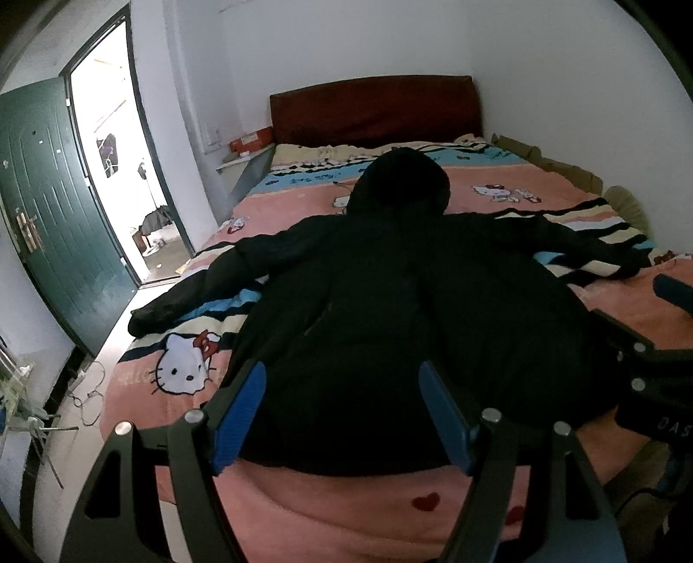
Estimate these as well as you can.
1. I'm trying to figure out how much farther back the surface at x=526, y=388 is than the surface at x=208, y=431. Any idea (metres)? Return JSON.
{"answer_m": 0.13}
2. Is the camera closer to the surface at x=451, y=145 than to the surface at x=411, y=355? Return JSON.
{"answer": false}
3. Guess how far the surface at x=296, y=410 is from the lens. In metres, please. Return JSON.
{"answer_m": 0.23}
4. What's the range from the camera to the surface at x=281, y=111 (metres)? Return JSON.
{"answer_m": 1.51}
